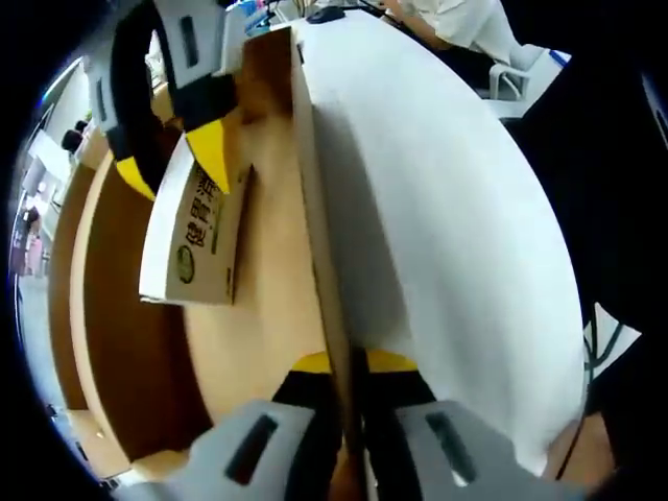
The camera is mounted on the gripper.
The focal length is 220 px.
Is it the case that the point at (437, 88) lies farther from the camera than the point at (477, 407)?
Yes.

Need depth of the point at (431, 183) from the camera. Answer in m. Answer in a sentence.
The camera is separated from the point at (431, 183) by 0.149 m.

Please compute the straight-line distance between the point at (437, 88) and the point at (431, 183). Answer in m. Answer in a sentence.
Taking depth into account, the point at (437, 88) and the point at (431, 183) are 0.140 m apart.

Let me know the depth of the point at (350, 347). Answer in m. Answer in a sentence.
The point at (350, 347) appears at a camera distance of 0.125 m.

Is the point at (501, 208) further away from the camera than the point at (340, 73)?
No.

Give an estimate of the distance between the point at (350, 347) and the point at (501, 208). Answer in m. Answer in a sentence.
Between the point at (350, 347) and the point at (501, 208), the distance is 0.151 m.

